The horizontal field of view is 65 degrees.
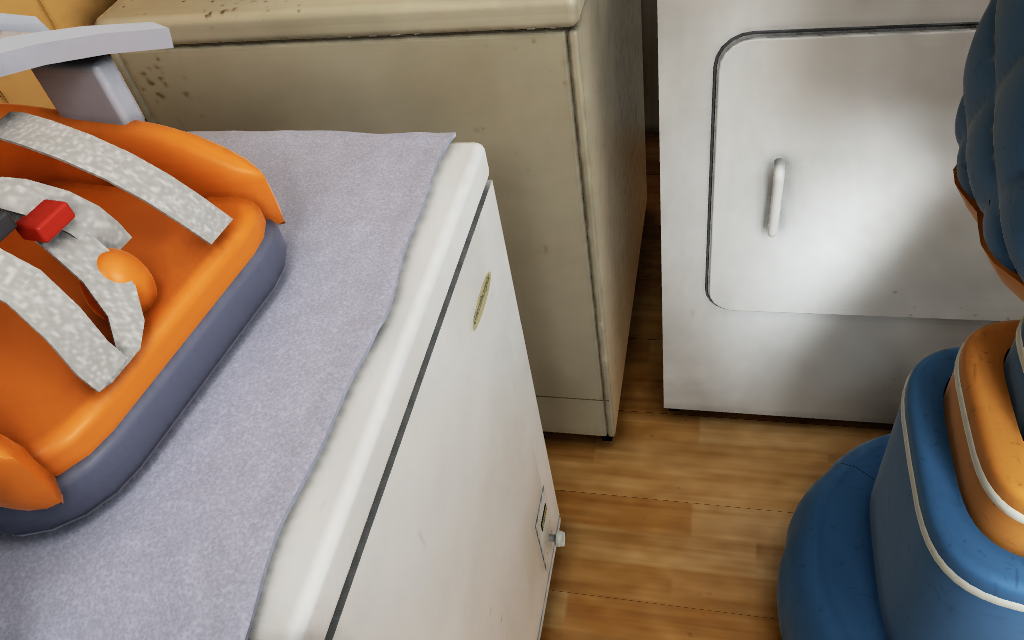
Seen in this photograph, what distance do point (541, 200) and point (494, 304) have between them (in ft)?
0.871

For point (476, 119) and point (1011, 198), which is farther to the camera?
point (476, 119)

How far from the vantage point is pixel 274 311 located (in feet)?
2.326

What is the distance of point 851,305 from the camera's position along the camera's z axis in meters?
1.267

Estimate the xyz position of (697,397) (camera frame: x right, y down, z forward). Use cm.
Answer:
(35.4, 14.8, 152.4)

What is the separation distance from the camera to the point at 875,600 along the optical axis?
42.51 inches

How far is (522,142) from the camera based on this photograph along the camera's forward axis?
1.072 metres

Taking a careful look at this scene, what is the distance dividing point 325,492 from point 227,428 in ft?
0.356

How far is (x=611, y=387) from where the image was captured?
143.5cm

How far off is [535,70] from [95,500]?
2.256ft

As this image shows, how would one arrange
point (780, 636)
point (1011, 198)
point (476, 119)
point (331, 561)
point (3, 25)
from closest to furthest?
point (331, 561) → point (1011, 198) → point (3, 25) → point (476, 119) → point (780, 636)

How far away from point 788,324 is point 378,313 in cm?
87.1

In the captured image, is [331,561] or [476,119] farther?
[476,119]

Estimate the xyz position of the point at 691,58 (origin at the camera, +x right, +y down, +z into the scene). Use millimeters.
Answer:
(231, -336, 1027)

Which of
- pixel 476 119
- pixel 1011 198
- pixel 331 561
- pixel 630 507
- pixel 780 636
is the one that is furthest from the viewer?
pixel 630 507

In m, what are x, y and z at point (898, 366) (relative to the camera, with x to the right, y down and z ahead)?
(0.657, 0.079, 1.358)

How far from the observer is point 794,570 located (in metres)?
1.160

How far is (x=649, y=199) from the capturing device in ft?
6.717

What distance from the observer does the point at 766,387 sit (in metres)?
1.464

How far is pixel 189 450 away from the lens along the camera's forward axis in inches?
24.11

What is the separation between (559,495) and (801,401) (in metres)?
0.479

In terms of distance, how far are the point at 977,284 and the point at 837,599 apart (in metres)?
0.510

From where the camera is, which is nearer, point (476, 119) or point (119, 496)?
point (119, 496)
